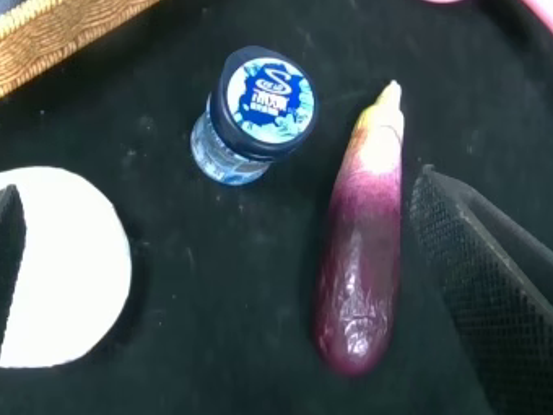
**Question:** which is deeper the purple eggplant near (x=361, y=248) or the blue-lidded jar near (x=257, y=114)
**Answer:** The purple eggplant

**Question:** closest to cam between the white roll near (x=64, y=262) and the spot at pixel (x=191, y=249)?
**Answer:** The white roll near (x=64, y=262)

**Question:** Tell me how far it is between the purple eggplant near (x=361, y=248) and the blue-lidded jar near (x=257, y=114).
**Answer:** 9.4 centimeters

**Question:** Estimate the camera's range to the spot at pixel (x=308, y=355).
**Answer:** 30.3 centimeters

